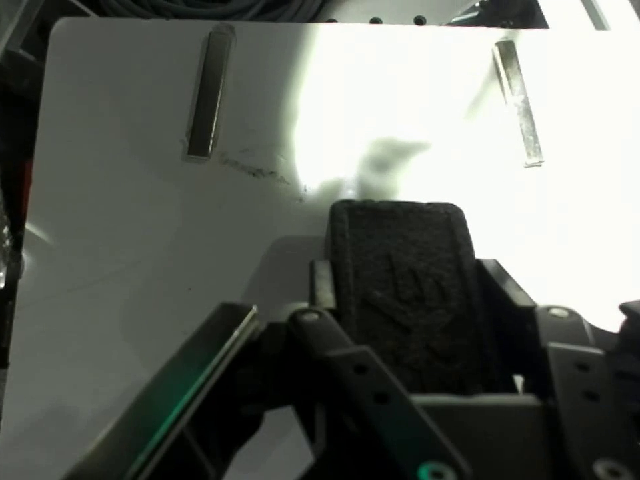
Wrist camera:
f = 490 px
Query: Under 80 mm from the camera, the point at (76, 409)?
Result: No
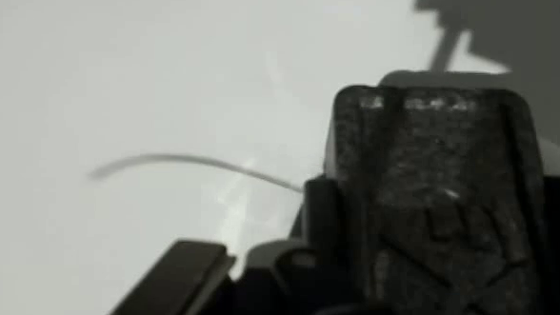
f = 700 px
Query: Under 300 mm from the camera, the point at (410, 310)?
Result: Yes
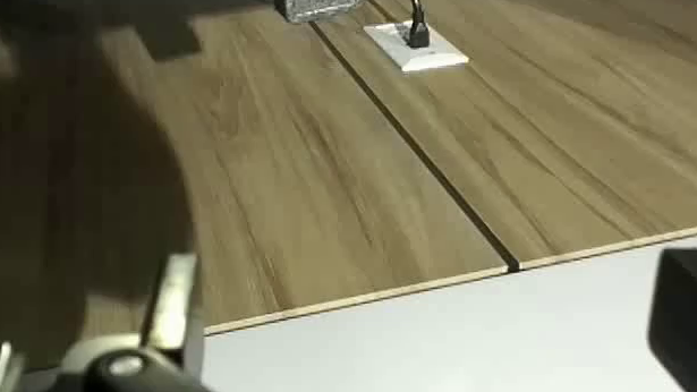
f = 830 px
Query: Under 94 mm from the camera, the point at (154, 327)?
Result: No
